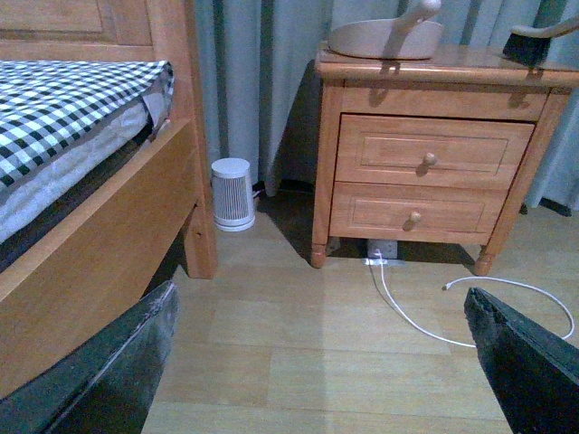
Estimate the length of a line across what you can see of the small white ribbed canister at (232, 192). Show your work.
Actual span ≈ 22.1 cm
Endpoints: (230, 158), (235, 231)
Span in pixels = √((235 − 230)² + (231 − 158)²) = 73 px
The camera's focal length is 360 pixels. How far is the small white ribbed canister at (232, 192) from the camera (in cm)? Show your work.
Depth = focal length × actual span ÷ span in pixels = 360 × 22.1 ÷ 73 = 109.0 cm
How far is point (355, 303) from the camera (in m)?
0.855
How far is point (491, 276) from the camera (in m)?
0.948
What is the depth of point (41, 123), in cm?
34.5
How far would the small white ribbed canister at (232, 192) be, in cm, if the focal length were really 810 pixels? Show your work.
Depth = focal length × actual span ÷ span in pixels = 810 × 22.1 ÷ 73 = 245.2 cm
